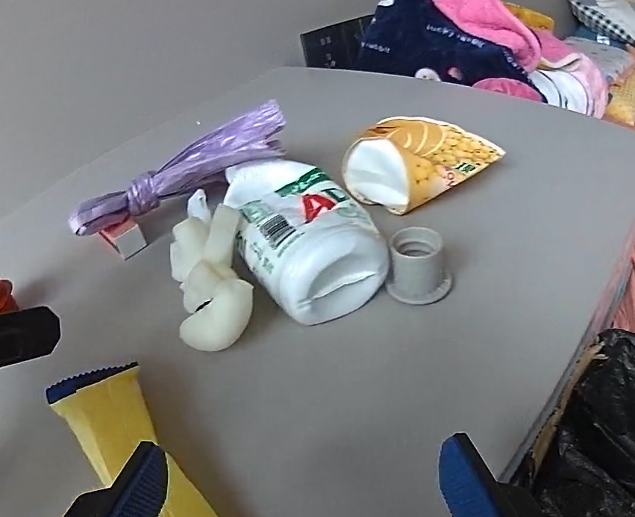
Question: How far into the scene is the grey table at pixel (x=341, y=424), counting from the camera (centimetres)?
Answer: Around 16.6 centimetres.

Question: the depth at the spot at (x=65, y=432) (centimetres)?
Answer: That's 17.9 centimetres.

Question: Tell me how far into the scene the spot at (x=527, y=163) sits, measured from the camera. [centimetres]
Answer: 29.9 centimetres from the camera.

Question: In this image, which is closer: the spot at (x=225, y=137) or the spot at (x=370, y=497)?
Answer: The spot at (x=370, y=497) is nearer the lens.

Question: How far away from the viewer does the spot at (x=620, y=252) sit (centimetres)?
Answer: I'd say 21.6 centimetres.

